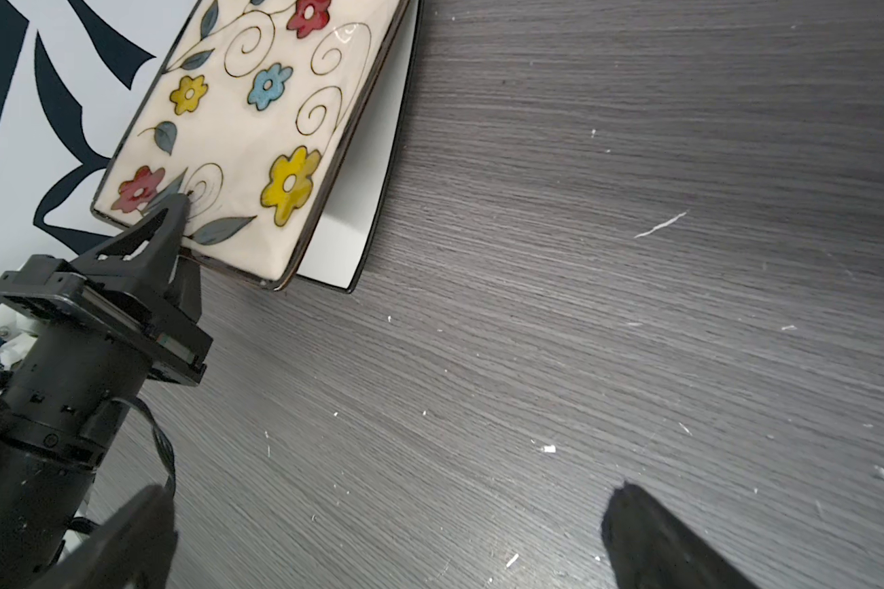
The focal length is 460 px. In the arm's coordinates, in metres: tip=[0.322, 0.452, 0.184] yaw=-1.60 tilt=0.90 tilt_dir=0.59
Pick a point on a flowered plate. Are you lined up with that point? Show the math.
Flowered plate: at (257, 117)
Going straight down, the gripper lands at: (582, 420)
Gap right in the picture ≈ -0.176 m
Gap up in the picture ≈ 0.176 m
Picture right, in the arm's axes = (cos(yaw), sin(yaw)) = (cos(-1.60), sin(-1.60)) = (-0.029, -1.000)
Picture up, in the arm's axes = (-sin(yaw), cos(yaw)) = (1.000, -0.029)
Move = gap right × picture right + gap up × picture up = -0.176 × (-0.029, -1.000) + 0.176 × (1.000, -0.029) = (0.181, 0.171) m
Target = tip + move = (0.322, 0.452) + (0.181, 0.171) = (0.503, 0.623) m
Distance to move = √(0.181² + 0.171²) = 0.249 m
Lined up (within 0.02 m)? 0.249 ≥ 0.02, so no
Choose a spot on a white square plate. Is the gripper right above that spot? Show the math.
White square plate: at (369, 172)
Going straight down, the gripper lands at: (582, 420)
Gap right in the picture ≈ -0.116 m
Gap up in the picture ≈ 0.140 m
Picture right, in the arm's axes = (cos(yaw), sin(yaw)) = (cos(-1.60), sin(-1.60)) = (-0.029, -1.000)
Picture up, in the arm's axes = (-sin(yaw), cos(yaw)) = (1.000, -0.029)
Move = gap right × picture right + gap up × picture up = -0.116 × (-0.029, -1.000) + 0.140 × (1.000, -0.029) = (0.143, 0.112) m
Target = tip + move = (0.322, 0.452) + (0.143, 0.112) = (0.465, 0.564) m
Distance to move = √(0.143² + 0.112²) = 0.182 m
Lined up (within 0.02 m)? 0.182 ≥ 0.02, so no
